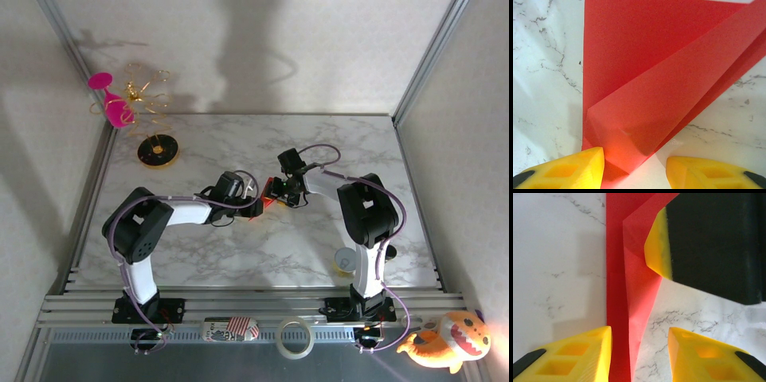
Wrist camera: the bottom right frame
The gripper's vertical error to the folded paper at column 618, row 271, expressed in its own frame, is 2.7 cm up.
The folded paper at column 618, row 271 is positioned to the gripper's left.
